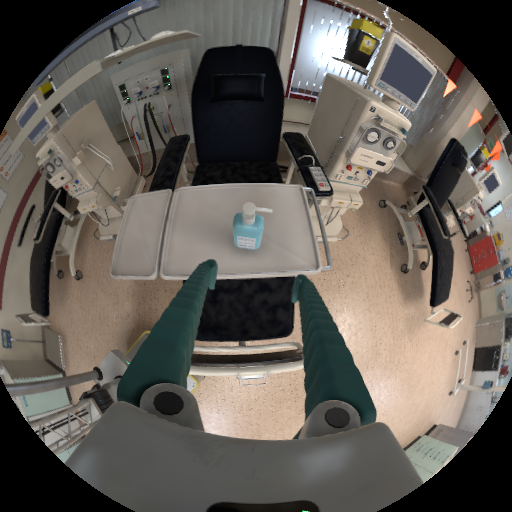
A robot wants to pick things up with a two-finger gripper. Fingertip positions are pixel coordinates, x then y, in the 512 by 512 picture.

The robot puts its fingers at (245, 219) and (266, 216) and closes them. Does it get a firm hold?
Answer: No

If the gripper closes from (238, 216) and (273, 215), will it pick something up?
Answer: Yes

